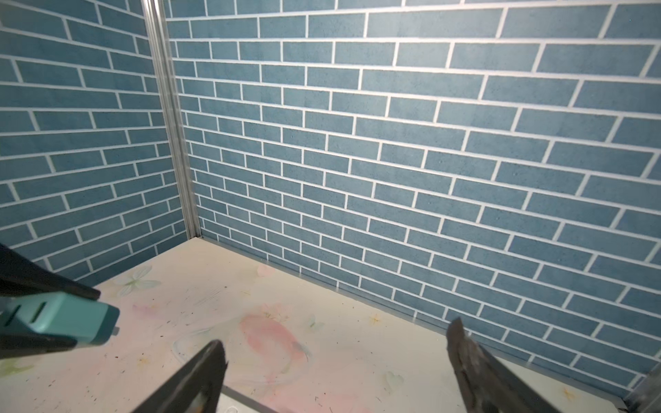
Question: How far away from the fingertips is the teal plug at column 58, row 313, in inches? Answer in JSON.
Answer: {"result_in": 6.4}

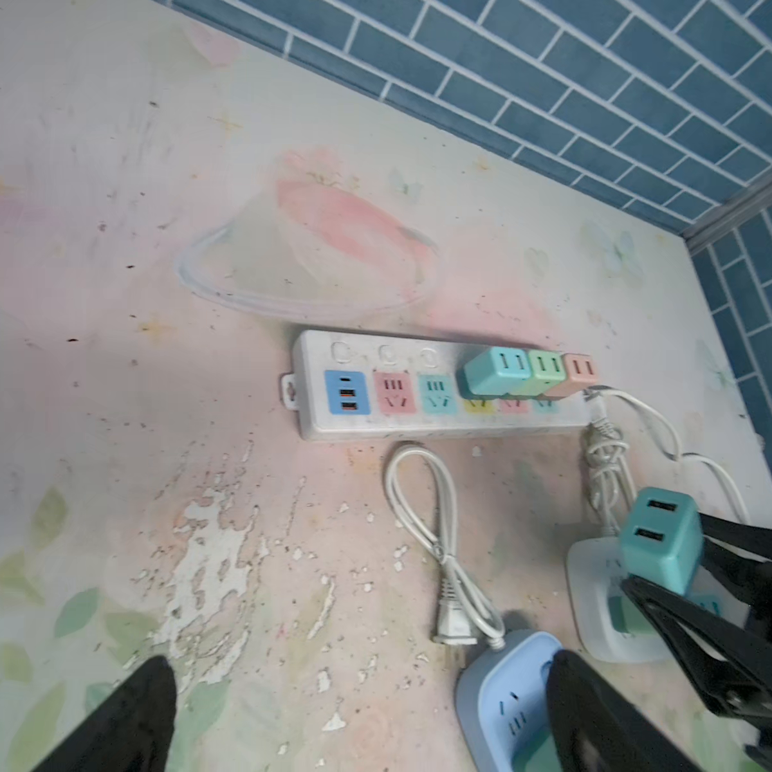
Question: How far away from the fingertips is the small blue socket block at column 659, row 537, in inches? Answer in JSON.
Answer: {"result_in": 8.1}

